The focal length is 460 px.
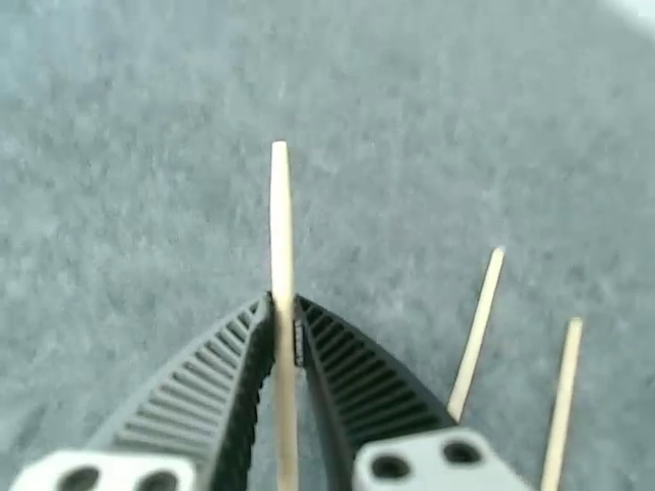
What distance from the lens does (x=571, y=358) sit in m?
0.22

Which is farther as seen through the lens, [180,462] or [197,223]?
[197,223]

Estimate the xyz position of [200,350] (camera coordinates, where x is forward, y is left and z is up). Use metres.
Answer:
(0.104, 0.027, -0.024)

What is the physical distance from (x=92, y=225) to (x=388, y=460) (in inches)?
6.98

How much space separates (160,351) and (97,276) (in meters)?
0.04

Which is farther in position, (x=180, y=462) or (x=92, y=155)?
(x=92, y=155)

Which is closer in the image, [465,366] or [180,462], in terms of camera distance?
[180,462]

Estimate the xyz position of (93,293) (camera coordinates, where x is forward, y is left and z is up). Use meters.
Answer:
(0.194, 0.093, -0.021)

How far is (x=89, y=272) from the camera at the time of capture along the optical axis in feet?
0.65

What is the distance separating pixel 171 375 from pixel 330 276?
0.415ft

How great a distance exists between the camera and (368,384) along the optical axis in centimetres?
9.7

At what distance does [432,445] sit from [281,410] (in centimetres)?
6.6

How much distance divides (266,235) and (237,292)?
0.104ft

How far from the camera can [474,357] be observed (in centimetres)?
21.1

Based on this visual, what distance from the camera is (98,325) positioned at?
18.8cm

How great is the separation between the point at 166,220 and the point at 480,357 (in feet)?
0.51

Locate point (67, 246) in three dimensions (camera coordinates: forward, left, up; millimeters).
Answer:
(201, 108, -1)

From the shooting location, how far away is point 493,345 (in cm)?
21.6

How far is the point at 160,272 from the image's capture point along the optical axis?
0.663 ft

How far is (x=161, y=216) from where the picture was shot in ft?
0.70

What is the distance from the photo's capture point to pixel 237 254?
0.21m
